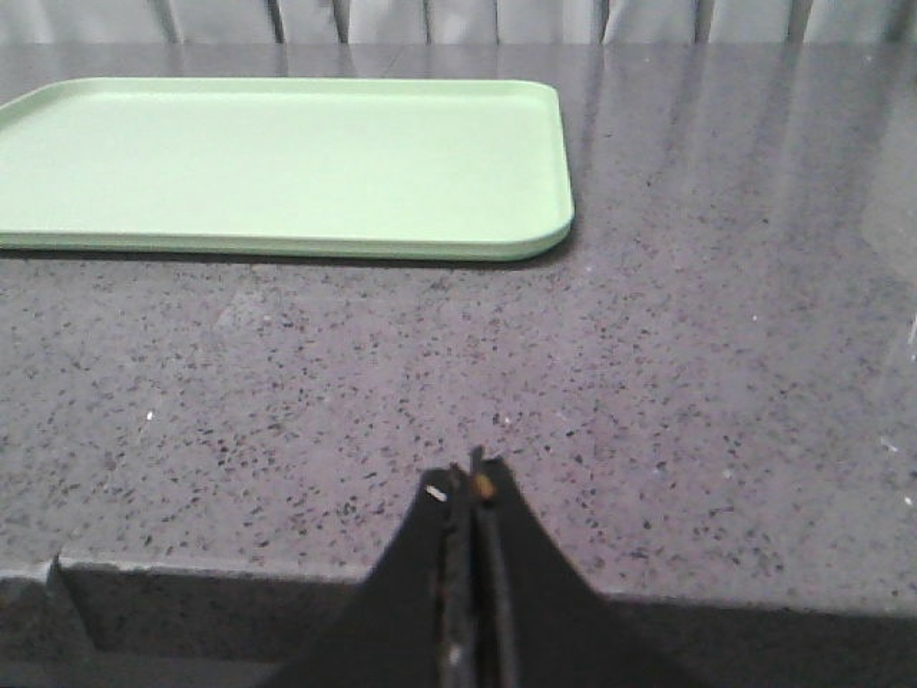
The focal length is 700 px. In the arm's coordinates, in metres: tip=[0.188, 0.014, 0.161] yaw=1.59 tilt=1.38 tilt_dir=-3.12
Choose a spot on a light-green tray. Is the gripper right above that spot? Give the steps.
Light-green tray: pixel (370, 168)
Spot straight below the gripper: below the image
Gap right in the image: about -0.054 m
Gap up in the image: about 0.308 m
Image right, in the arm's axes = (cos(yaw), sin(yaw)) = (cos(1.59), sin(1.59)) = (-0.019, 1.000)
Image up, in the arm's axes = (-sin(yaw), cos(yaw)) = (-1.000, -0.019)
Move = gap right * image right + gap up * image up = -0.054 * (-0.019, 1.000) + 0.308 * (-1.000, -0.019) = (-0.307, -0.060) m
New position = tip + move = (0.188, 0.014) + (-0.307, -0.060) = (-0.119, -0.046) m
Distance to move = sqrt((-0.307)^2 + (-0.060)^2) = 0.313 m
Lined up (within 0.02 m)? 0.313 >= 0.02, so no
